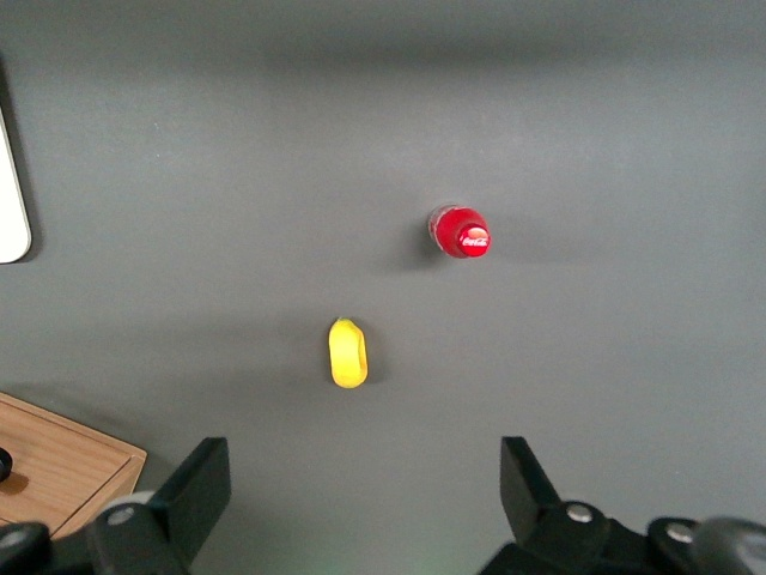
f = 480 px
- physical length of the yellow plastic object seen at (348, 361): 3 in.
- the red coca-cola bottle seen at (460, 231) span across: 2 in.
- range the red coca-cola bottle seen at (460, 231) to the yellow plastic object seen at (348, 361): 8 in.
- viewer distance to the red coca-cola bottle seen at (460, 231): 18 in.
